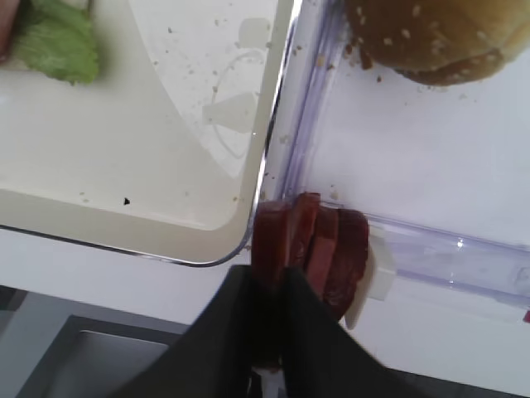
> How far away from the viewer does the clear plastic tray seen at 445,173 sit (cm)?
22.3
